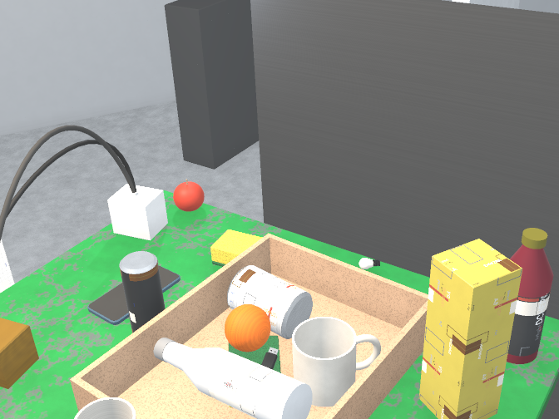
Looking at this photo, would you say the spot at x=124, y=169 is nearer to the camera than the can seen at x=141, y=288? Answer: Nope
Which one is more in the foreground, the mug seen at x=327, y=345 or the box seen at x=467, y=330? Answer: The box
If I drew a straight line from the box seen at x=467, y=330 to the bulb seen at x=368, y=263, how long would it be? Answer: 38.7 centimetres
